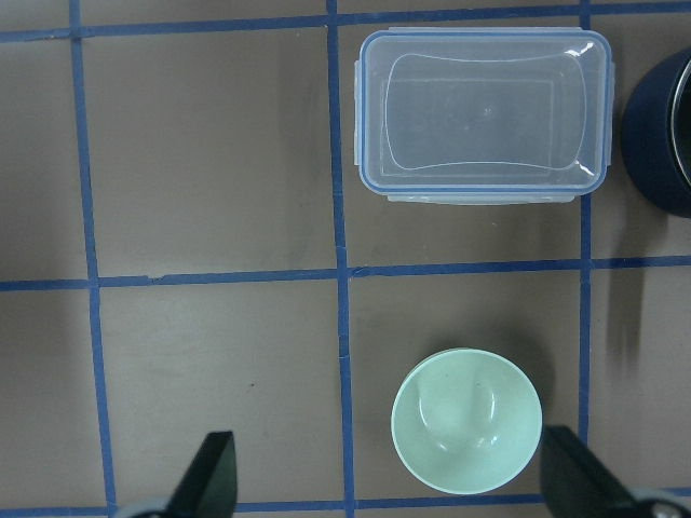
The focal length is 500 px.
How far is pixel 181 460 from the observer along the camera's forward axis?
511mm

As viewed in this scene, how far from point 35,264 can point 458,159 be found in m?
0.415

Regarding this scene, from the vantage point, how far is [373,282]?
0.493 meters

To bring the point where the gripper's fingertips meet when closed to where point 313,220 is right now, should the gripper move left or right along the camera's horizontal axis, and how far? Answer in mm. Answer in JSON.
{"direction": "left", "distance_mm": 45}

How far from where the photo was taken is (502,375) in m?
0.471

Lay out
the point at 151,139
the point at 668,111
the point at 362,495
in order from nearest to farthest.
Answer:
the point at 668,111 < the point at 151,139 < the point at 362,495

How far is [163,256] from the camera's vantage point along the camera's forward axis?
49.2 centimetres

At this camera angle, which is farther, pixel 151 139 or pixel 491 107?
pixel 151 139

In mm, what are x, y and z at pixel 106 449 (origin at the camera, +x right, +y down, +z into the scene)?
(-246, 194, 511)

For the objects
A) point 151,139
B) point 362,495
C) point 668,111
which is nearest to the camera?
point 668,111

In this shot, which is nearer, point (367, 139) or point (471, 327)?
point (367, 139)

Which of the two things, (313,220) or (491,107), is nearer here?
(491,107)

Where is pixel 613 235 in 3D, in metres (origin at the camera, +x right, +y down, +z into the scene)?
(0.257, -0.023, 0.486)

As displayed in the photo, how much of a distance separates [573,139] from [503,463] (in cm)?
29.4

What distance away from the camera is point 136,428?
508 millimetres

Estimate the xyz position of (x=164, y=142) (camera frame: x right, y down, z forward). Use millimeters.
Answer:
(-176, -112, 482)

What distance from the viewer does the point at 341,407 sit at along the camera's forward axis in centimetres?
50.5

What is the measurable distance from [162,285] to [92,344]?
0.308ft

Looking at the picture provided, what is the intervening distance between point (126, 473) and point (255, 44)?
1.463ft

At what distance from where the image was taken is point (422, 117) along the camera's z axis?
405 millimetres

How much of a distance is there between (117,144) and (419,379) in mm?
371

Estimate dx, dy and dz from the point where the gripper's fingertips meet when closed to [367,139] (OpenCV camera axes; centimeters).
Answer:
(0.4, -15.4, 24.5)

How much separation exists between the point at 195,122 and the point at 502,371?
37.3 cm

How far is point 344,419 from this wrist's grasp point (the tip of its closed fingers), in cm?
36.1

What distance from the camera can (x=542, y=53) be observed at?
0.401 metres

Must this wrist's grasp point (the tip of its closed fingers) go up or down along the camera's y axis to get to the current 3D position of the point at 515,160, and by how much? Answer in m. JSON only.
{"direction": "up", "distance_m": 0.138}

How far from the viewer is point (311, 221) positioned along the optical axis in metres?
0.488
